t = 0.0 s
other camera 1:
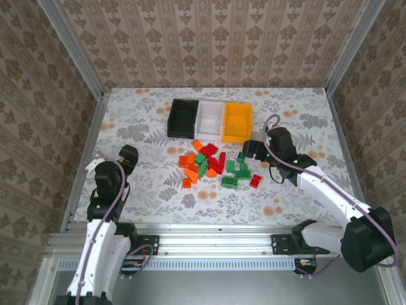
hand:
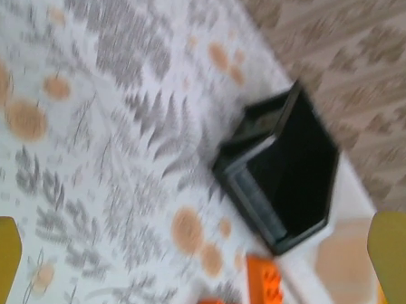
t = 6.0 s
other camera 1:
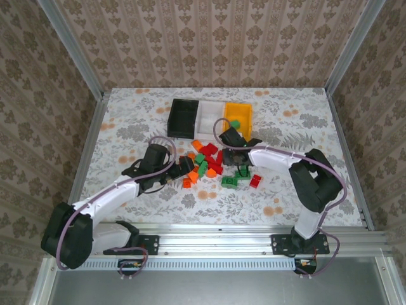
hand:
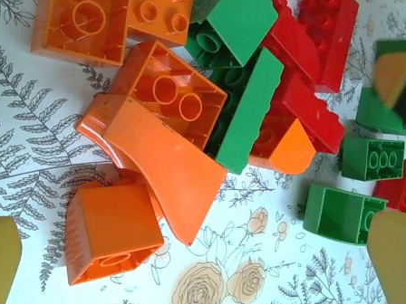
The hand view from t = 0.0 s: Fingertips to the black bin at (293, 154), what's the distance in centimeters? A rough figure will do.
about 43 cm
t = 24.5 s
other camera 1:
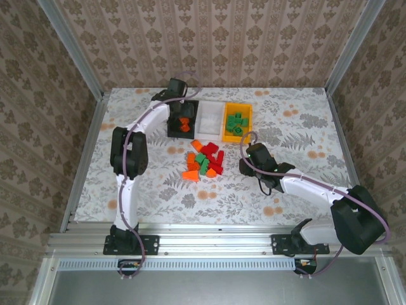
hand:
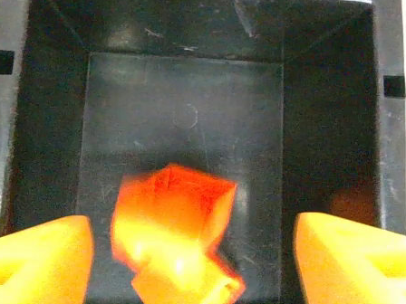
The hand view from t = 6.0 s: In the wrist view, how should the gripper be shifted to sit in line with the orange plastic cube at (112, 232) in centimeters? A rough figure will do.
left: 3 cm; down: 4 cm
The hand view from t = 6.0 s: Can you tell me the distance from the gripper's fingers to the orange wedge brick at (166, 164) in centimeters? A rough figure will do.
about 5 cm
